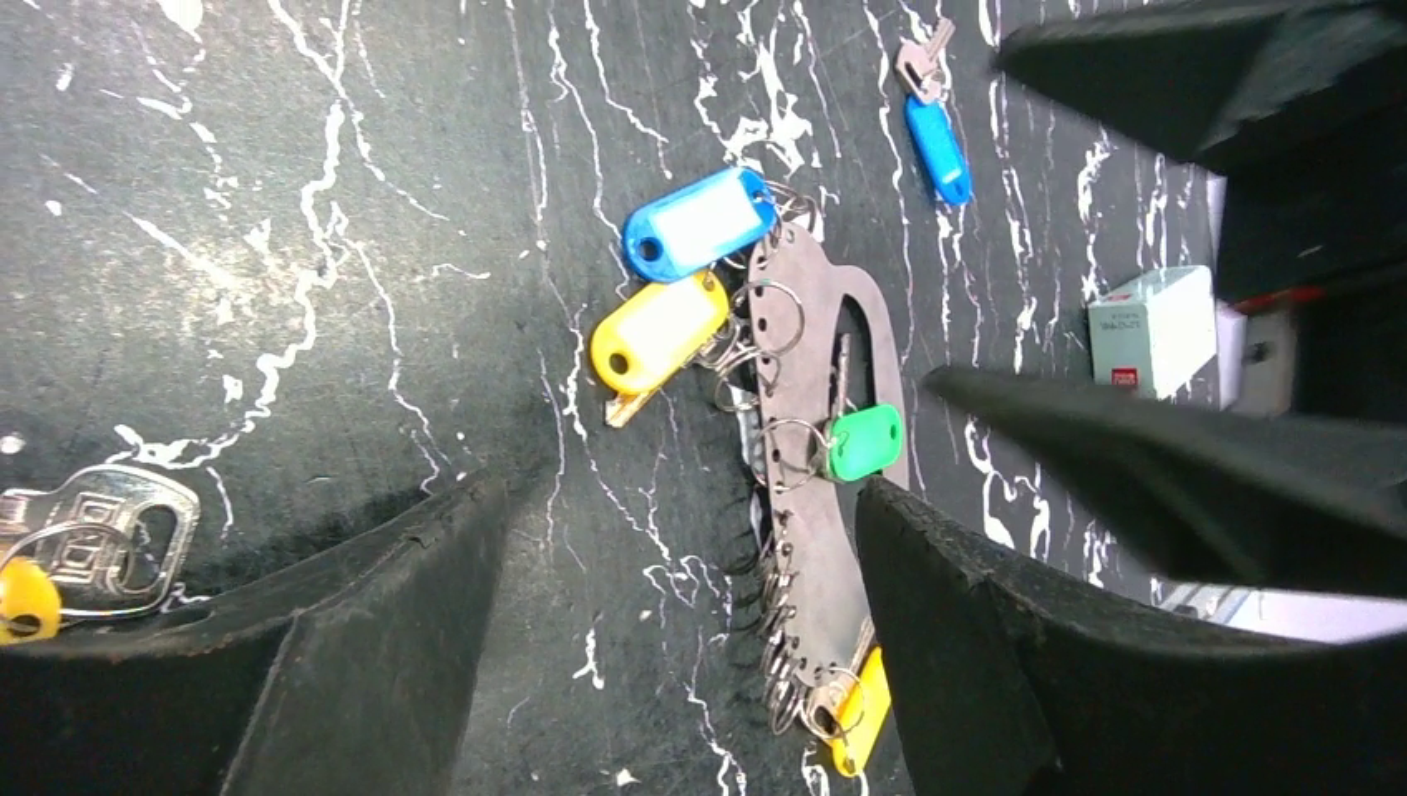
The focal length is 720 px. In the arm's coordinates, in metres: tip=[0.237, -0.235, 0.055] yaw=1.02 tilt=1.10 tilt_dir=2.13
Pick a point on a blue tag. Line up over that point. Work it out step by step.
Blue tag: pixel (715, 216)
Spot straight below the gripper: (570, 481)
Error right in the image: about 0.038 m
Error up in the image: about 0.072 m
Image right, in the arm's axes = (cos(yaw), sin(yaw)) = (cos(1.02), sin(1.02)) = (0.523, 0.852)
Image up, in the arm's axes = (-sin(yaw), cos(yaw)) = (-0.852, 0.523)
Move = error right * image right + error up * image up = 0.038 * (0.523, 0.852) + 0.072 * (-0.852, 0.523) = (-0.041, 0.070) m
Target = tip + move = (0.237, -0.235) + (-0.041, 0.070) = (0.196, -0.165) m
Distance to move = sqrt((-0.041)^2 + 0.070^2) = 0.081 m
Lined up already (within 0.02 m)? 0.081 >= 0.02, so no
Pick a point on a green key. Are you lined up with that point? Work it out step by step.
Green key: pixel (866, 431)
Spot straight below the gripper: (570, 481)
Error right in the image: about 0.110 m
Error up in the image: about 0.014 m
Image right, in the arm's axes = (cos(yaw), sin(yaw)) = (cos(1.02), sin(1.02)) = (0.523, 0.852)
Image up, in the arm's axes = (-sin(yaw), cos(yaw)) = (-0.852, 0.523)
Move = error right * image right + error up * image up = 0.110 * (0.523, 0.852) + 0.014 * (-0.852, 0.523) = (0.046, 0.101) m
Target = tip + move = (0.237, -0.235) + (0.046, 0.101) = (0.283, -0.134) m
Distance to move = sqrt(0.046^2 + 0.101^2) = 0.111 m
Lined up (within 0.02 m)? 0.111 >= 0.02, so no
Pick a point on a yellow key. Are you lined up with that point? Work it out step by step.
Yellow key: pixel (37, 612)
Spot straight below the gripper: (570, 481)
Error right in the image: about -0.100 m
Error up in the image: about -0.017 m
Image right, in the arm's axes = (cos(yaw), sin(yaw)) = (cos(1.02), sin(1.02)) = (0.523, 0.852)
Image up, in the arm's axes = (-sin(yaw), cos(yaw)) = (-0.852, 0.523)
Move = error right * image right + error up * image up = -0.100 * (0.523, 0.852) + (-0.017) * (-0.852, 0.523) = (-0.038, -0.094) m
Target = tip + move = (0.237, -0.235) + (-0.038, -0.094) = (0.199, -0.329) m
Distance to move = sqrt((-0.038)^2 + (-0.094)^2) = 0.101 m
Lined up (within 0.02 m)? 0.101 >= 0.02, so no
